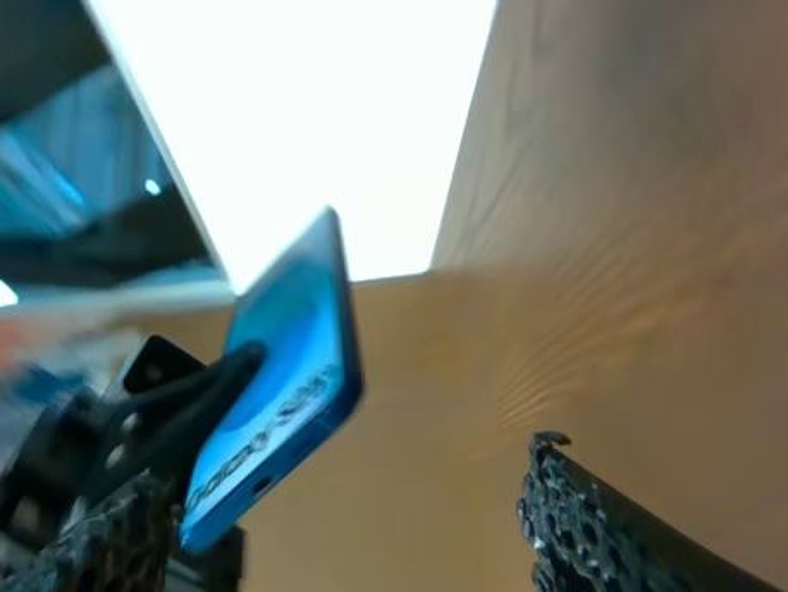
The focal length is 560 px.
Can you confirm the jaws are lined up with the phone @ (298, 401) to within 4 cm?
yes

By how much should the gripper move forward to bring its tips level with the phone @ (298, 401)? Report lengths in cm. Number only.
6.5

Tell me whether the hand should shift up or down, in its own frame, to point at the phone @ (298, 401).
down

